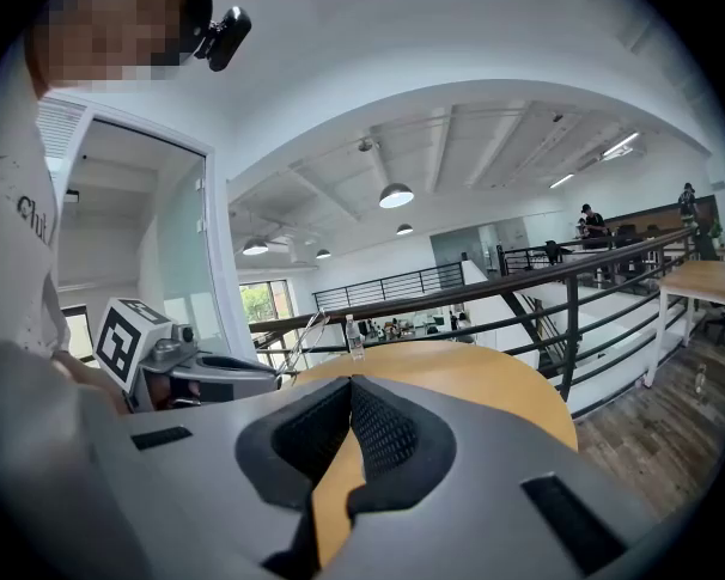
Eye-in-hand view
Let me know whether point (x=361, y=275) is farther from the camera than 10m. Write 1 for yes and 0 for no. -> 0
camera to point (x=425, y=394) distance pls -> 0.08m.
Looking at this photo, is point (x=335, y=305) farther from the camera than point (x=341, y=188)? Write 1 for yes and 0 for no. -> 1
